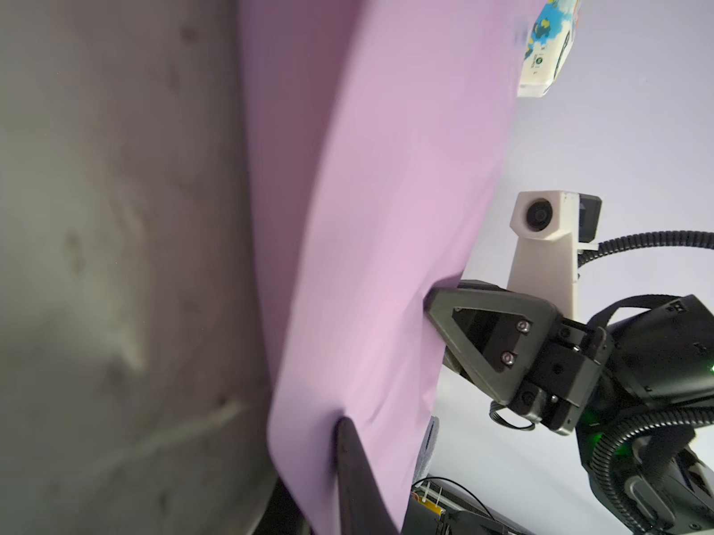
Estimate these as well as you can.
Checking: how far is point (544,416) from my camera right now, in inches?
Its depth is about 7.5 in.
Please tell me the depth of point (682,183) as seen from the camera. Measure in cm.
Around 49.5 cm.
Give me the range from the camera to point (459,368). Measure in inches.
8.6 in, roughly.
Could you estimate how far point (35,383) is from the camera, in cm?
Approximately 2.9 cm.
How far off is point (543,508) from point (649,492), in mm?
Around 599 mm.
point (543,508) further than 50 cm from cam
yes
